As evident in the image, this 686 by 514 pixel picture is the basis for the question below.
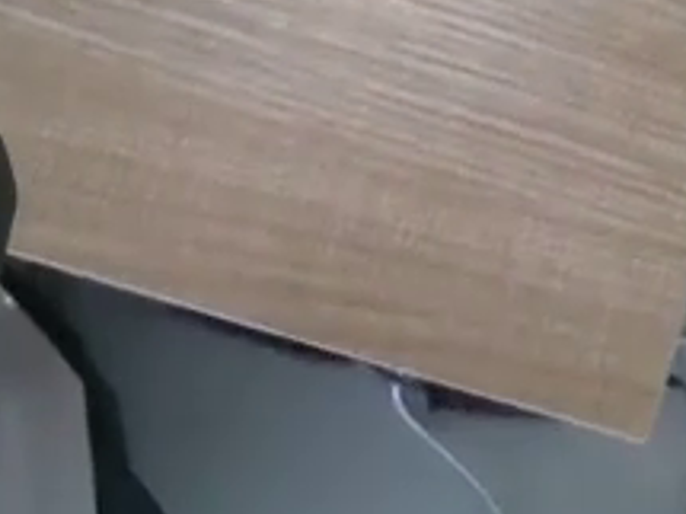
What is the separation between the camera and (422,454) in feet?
3.341

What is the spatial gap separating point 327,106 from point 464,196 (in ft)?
0.156

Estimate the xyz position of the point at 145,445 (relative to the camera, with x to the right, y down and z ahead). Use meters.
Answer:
(-0.187, 0.177, 0.992)

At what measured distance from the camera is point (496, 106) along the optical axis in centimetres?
30.6

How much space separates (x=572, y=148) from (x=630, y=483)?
79.4 centimetres

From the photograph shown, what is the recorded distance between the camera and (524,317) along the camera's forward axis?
0.306 meters

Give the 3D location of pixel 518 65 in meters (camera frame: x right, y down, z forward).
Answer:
(0.052, -0.057, 0.306)

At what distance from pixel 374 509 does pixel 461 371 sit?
0.738m

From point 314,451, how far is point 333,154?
741mm

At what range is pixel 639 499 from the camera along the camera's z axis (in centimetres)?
103.1

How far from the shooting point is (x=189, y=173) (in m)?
0.297

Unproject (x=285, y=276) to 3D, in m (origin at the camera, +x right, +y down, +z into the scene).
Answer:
(-0.016, 0.005, 0.300)

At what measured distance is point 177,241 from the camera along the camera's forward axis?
0.296 meters

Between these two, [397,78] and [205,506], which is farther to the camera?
[205,506]

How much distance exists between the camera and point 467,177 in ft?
1.000

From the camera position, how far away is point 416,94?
30.3cm

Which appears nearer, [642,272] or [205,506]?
[642,272]

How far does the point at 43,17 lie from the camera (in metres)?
0.293

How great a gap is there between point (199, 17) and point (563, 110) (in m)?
0.110

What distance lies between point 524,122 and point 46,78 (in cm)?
13.8
